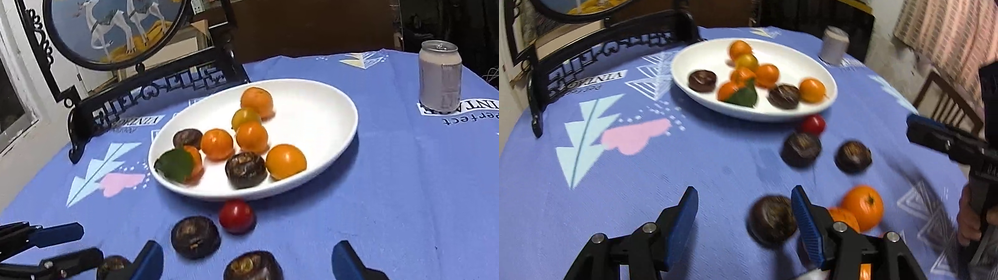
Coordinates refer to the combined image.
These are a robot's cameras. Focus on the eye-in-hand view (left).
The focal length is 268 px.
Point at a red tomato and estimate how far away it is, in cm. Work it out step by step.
Position in the image: (237, 216)
Edges: (218, 217), (255, 217)
Size in pixels = 255 - 218 = 37 px
Physical size ~ 3.1 cm
Distance from the camera = focal length * physical size / size in pixels = 268 * 3.1 / 37 = 22.5 cm
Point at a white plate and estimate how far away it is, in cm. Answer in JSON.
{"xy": [334, 105], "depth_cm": 32.3}
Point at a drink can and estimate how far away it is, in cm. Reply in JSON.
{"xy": [441, 75], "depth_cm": 25.6}
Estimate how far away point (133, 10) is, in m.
0.40
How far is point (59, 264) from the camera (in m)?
0.15
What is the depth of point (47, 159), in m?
1.12
